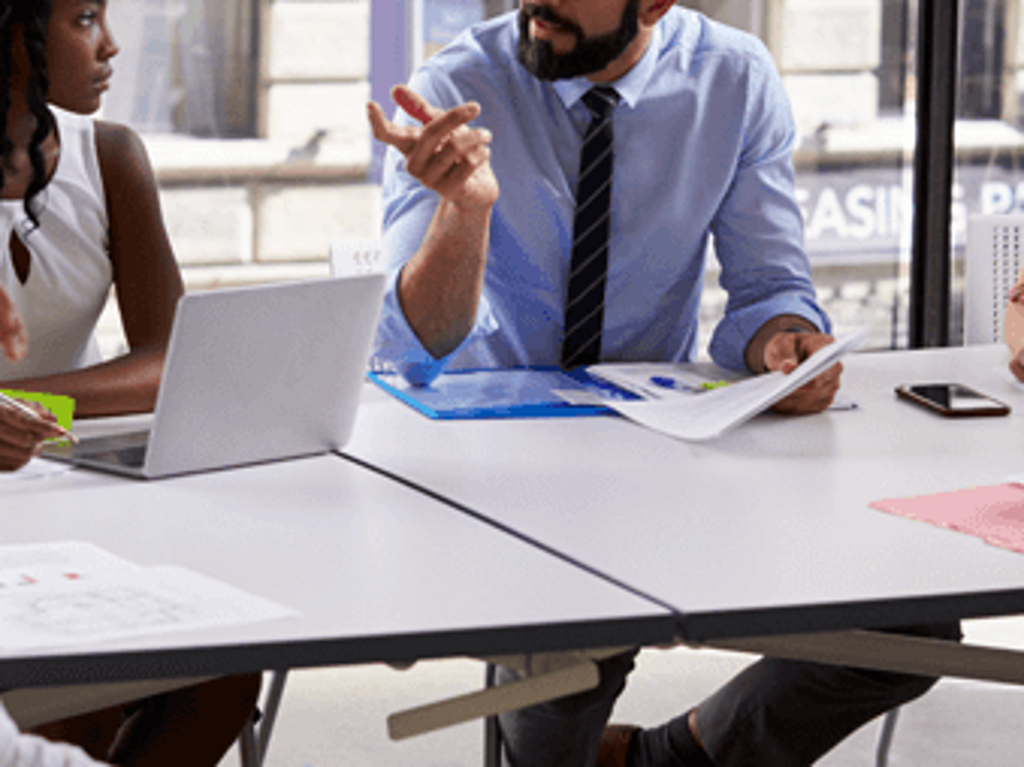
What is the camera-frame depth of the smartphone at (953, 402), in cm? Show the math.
Edges: (901, 400), (1002, 401)
Physical size across the view ≈ 11.6 cm
Apparent size = √((1002 - 901)² + (401 - 400)²) = 101 px
Focal length ≈ 2510 px
Depth = focal length · physical size / apparent size = 2510 · 11.6 / 101 = 288.3 cm
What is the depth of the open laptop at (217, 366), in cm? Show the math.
Edges: (50, 448), (356, 410)
Physical size across the view ≈ 30.4 cm
Apparent size = √((356 - 50)² + (448 - 410)²) = 308 px
Depth = focal length · physical size / apparent size = 2510 · 30.4 / 308 = 247.7 cm
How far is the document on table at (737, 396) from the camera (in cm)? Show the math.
Edges: (610, 409), (863, 338)
Physical size across the view ≈ 28.7 cm
Apparent size = √((863 - 610)² + (409 - 338)²) = 263 px
Depth = focal length · physical size / apparent size = 2510 · 28.7 / 263 = 273.9 cm
